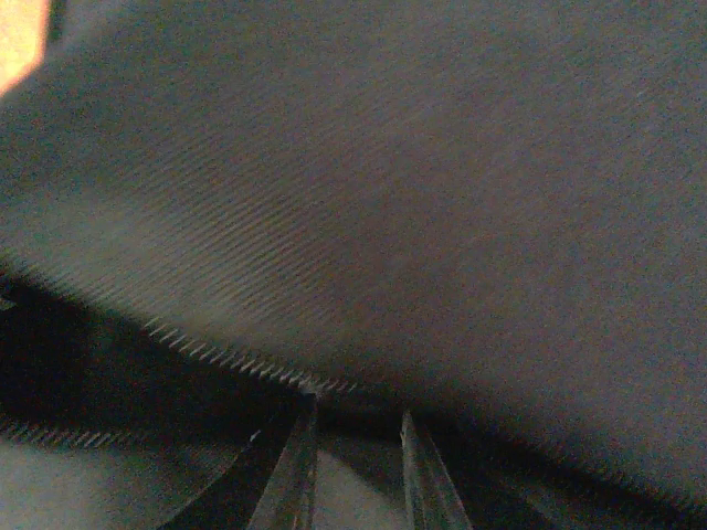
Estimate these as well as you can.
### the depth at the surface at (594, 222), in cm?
It's roughly 8.9 centimeters from the lens.

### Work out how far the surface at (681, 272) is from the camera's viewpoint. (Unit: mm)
Around 89 millimeters.

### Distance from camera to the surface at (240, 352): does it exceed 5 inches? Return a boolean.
False

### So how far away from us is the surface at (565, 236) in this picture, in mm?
87 millimeters from the camera.

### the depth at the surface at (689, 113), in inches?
The depth is 3.8 inches.

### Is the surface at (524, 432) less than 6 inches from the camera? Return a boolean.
True

